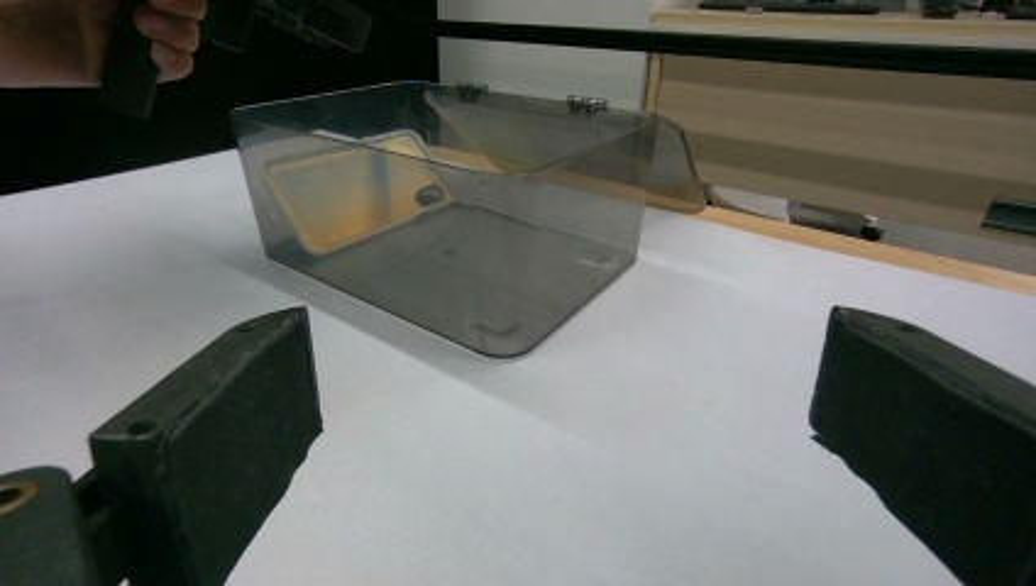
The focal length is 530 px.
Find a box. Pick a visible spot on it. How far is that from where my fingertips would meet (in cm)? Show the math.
Where the fingertips would meet: at (559, 323), depth: about 11.2 cm
Box: at (465, 208), depth: about 23.8 cm
Ahead = object depth - fingertip depth = 23.8 - 11.2 = 12.6 cm
Right of the fingertips: about -3.2 cm
Down from the fingertips: about -4.4 cm
Straight-line distance = sqrt(ahead^2 + right^2 + down^2) = sqrt(12.6^2 + (-3.2)^2 + (-4.4)^2) = 13.7 cm
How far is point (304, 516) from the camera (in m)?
0.191
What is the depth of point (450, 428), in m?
0.230
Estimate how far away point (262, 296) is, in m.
0.326
